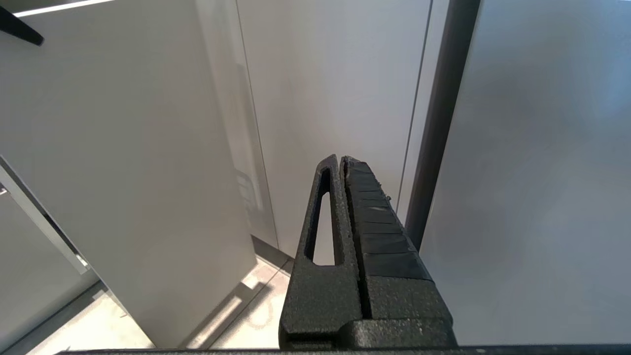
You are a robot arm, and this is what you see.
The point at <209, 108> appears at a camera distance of 55 centimeters.
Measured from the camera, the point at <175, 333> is 69 centimeters away.
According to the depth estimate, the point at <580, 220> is 36 centimeters from the camera.
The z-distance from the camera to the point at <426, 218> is 53 centimeters.
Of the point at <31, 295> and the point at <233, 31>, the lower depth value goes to the point at <233, 31>.
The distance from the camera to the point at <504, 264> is 45 centimeters.
